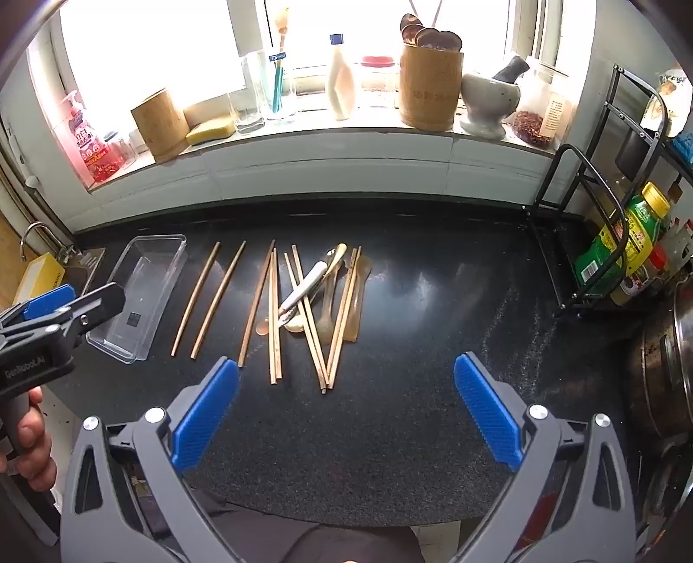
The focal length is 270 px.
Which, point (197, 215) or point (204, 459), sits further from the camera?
point (197, 215)

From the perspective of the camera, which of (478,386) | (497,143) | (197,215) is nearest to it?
(478,386)

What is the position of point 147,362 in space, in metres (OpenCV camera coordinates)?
(-0.351, 0.137, 0.354)

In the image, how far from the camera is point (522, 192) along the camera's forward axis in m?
0.417

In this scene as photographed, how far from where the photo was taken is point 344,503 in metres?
0.247

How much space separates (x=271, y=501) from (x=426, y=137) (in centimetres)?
57.2

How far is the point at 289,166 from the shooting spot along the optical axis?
0.430m

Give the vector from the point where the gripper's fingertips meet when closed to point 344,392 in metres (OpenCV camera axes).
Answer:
(-0.006, 0.104, 0.198)

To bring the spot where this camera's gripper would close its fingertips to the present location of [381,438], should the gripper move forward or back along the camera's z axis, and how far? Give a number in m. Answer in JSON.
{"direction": "forward", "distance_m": 0.163}

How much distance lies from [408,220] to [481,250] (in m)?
0.148

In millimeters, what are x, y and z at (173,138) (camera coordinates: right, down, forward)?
(-330, -275, 364)

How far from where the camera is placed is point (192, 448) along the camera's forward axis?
65mm

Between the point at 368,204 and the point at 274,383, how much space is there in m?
0.346

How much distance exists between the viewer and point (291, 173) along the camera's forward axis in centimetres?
44.5

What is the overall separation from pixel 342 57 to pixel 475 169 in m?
0.290

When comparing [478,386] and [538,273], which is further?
[538,273]

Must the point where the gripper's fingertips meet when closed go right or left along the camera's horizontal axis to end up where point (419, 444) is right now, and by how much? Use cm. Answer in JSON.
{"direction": "right", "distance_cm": 8.9}

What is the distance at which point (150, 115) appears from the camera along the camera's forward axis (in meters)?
0.301

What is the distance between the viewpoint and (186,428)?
2.59 inches

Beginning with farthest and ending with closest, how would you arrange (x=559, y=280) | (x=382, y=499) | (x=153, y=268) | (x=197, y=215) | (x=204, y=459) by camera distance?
(x=197, y=215), (x=153, y=268), (x=559, y=280), (x=204, y=459), (x=382, y=499)

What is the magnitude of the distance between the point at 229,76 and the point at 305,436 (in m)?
0.601

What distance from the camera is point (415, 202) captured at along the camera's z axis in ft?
1.522

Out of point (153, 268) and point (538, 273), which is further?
point (153, 268)

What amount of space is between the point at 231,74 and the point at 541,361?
0.719 meters

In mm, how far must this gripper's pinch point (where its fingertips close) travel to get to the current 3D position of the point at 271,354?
235

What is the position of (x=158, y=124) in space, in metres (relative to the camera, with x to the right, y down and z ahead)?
(-0.344, -0.290, 0.323)

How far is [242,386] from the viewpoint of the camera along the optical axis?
1.101ft
